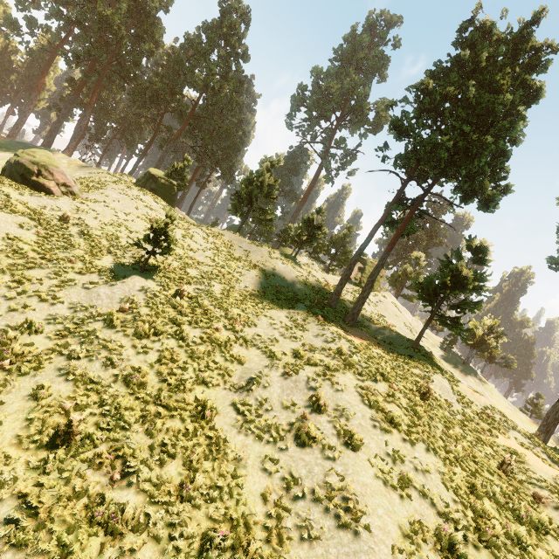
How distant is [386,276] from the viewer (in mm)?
46969

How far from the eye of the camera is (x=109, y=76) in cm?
4262

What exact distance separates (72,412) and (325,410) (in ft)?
25.4

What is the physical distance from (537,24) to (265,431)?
96.4 feet

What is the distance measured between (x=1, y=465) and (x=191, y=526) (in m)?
4.50

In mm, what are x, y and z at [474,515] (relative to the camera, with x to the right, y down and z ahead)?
(5637, 6822, 8070)

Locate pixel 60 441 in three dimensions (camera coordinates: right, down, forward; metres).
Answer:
(-5.41, 4.01, 6.91)

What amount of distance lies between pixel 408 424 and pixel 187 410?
7.83m

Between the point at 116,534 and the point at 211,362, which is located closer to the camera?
the point at 116,534

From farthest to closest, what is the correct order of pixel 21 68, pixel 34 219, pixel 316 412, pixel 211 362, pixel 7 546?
1. pixel 21 68
2. pixel 34 219
3. pixel 211 362
4. pixel 316 412
5. pixel 7 546

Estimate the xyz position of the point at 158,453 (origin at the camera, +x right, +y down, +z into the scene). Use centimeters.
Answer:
(-318, 457, 734)

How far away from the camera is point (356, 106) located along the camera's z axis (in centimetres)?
5675

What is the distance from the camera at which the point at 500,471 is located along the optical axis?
36.7 feet

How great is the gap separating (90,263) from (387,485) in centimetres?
1634

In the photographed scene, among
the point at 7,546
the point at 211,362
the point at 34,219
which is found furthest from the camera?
the point at 34,219

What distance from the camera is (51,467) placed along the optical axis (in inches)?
252

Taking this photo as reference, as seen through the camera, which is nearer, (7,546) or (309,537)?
(7,546)

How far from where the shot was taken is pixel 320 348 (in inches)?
539

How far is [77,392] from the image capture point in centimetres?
855

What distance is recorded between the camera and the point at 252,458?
805 cm

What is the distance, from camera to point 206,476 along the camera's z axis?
7.20m

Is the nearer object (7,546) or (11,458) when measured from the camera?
(7,546)

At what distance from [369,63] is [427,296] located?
63601mm
